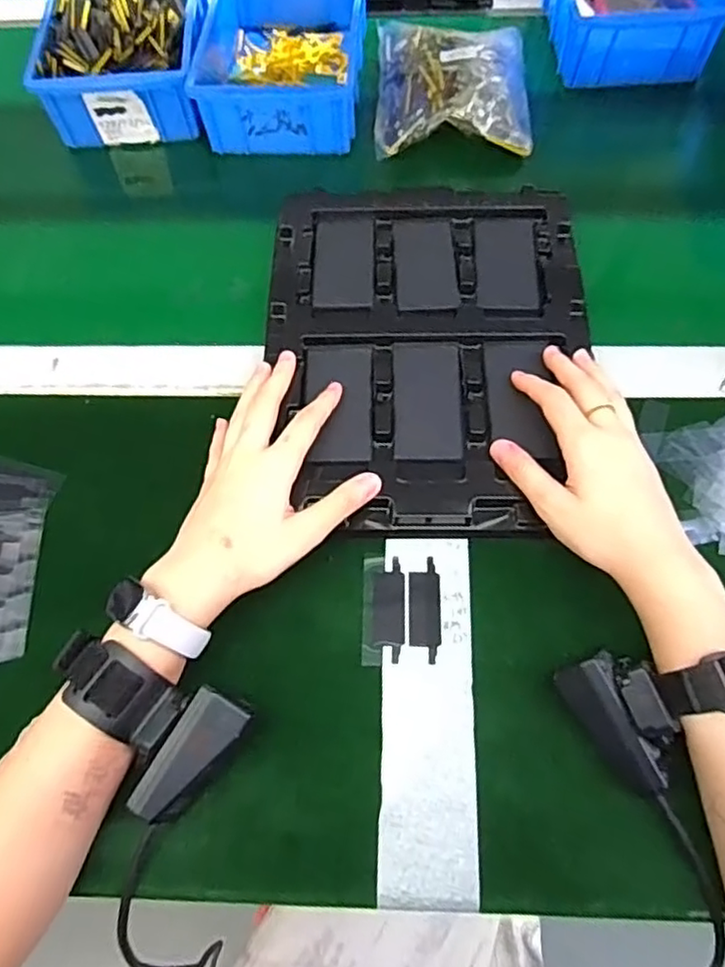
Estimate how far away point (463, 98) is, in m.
0.55
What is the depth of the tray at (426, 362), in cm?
44.8
